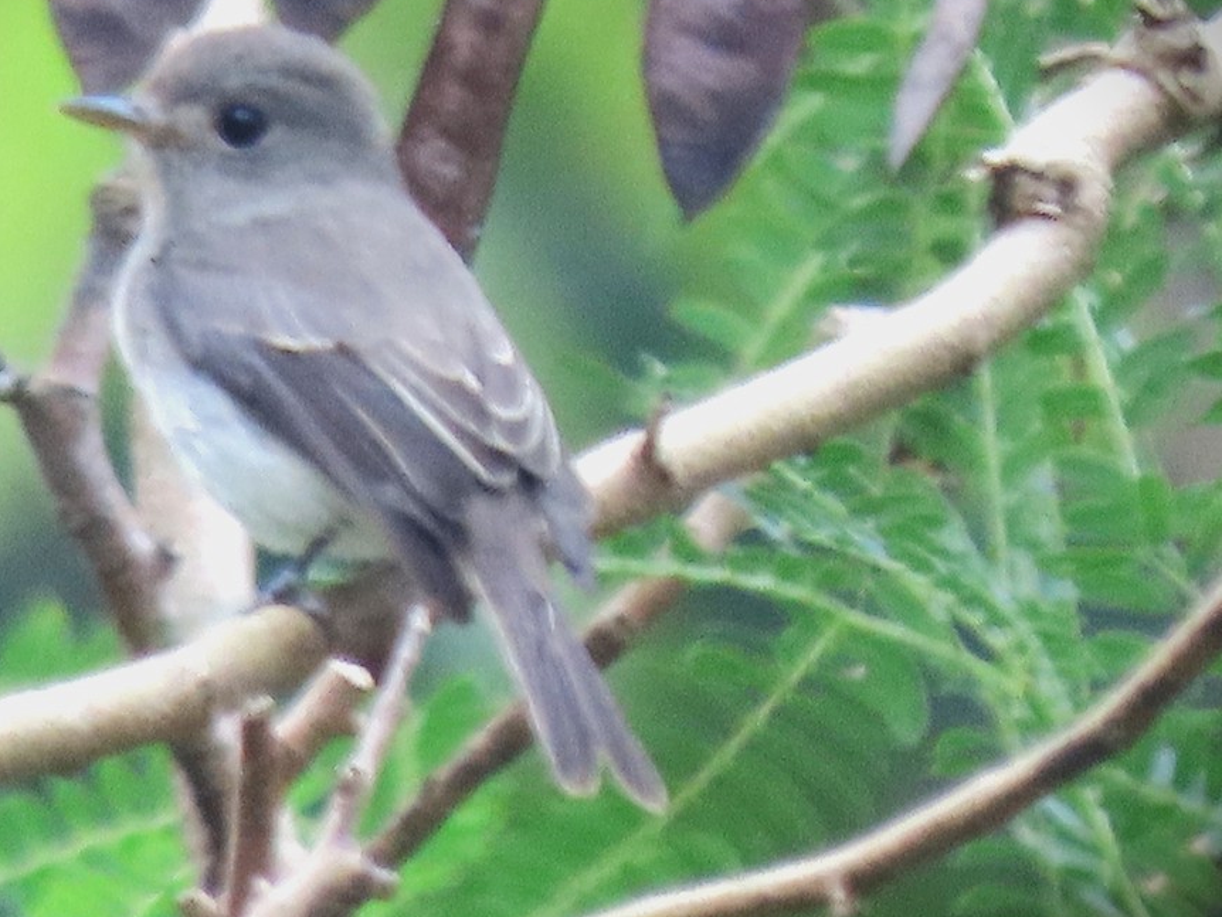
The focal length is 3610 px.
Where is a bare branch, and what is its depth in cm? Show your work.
Position in the image: (515, 717)
Edge pixels: (379, 861), (736, 506)
Apparent span = sqrt((736 - 379)**2 + (861 - 506)**2) = 503 px
Physical span ~ 7.0 cm
Distance = focal length * physical span / apparent span = 3610 * 7.0 / 503 = 50.2 cm
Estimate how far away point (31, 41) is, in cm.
59.4
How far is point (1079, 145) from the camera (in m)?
0.510
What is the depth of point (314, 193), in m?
0.652
